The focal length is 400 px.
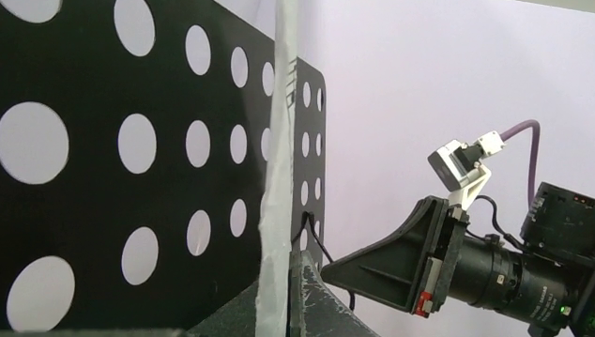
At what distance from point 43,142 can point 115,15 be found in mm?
50

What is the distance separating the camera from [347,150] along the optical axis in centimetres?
72.7

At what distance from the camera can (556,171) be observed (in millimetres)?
598

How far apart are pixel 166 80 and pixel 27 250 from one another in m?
0.08

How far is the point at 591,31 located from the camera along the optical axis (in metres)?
0.59

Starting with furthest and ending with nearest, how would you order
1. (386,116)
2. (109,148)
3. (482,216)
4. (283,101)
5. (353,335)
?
(386,116), (482,216), (109,148), (283,101), (353,335)

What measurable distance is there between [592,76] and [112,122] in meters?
0.68

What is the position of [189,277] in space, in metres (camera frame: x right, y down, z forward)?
(-0.050, 0.050, 0.185)

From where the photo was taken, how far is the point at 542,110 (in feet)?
1.99

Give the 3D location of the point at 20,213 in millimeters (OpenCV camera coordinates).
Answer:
(-71, 12, 105)

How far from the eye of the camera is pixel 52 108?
0.373ft

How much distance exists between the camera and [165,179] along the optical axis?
0.16 metres

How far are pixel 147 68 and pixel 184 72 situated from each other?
0.94 inches

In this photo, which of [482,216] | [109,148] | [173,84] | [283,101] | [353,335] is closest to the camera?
[353,335]

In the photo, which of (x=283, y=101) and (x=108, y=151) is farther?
(x=108, y=151)

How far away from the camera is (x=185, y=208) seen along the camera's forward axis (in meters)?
0.18

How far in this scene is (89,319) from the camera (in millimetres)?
129

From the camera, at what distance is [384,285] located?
1.114 ft

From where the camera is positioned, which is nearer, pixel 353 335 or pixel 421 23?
pixel 353 335

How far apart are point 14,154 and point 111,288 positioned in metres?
0.06

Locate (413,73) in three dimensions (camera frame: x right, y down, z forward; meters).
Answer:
(0.197, -0.160, 0.686)

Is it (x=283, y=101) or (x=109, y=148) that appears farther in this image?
(x=109, y=148)

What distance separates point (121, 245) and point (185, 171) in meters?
0.05
